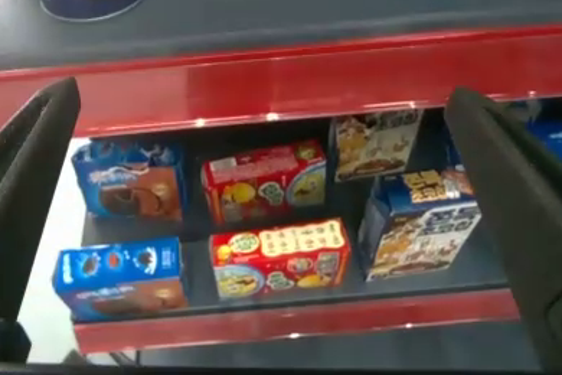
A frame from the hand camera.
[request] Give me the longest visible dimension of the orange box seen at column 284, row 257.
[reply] about 14.6 centimetres
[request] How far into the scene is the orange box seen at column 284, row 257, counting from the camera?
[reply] about 49.8 centimetres
